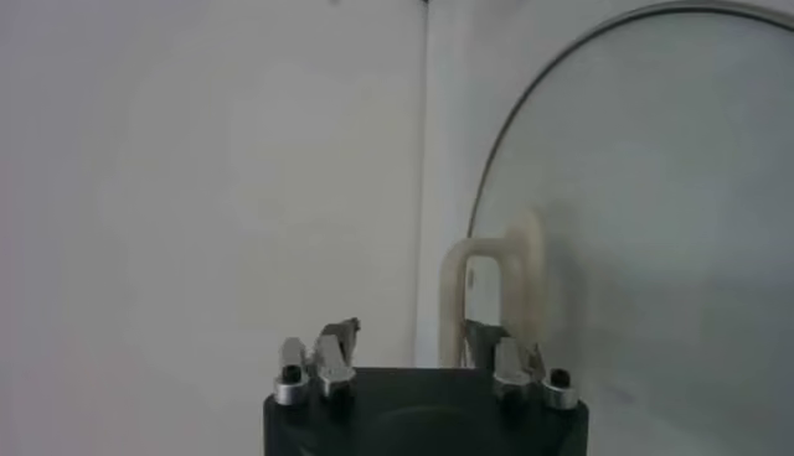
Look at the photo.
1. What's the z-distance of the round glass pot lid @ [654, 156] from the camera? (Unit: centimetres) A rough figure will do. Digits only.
16
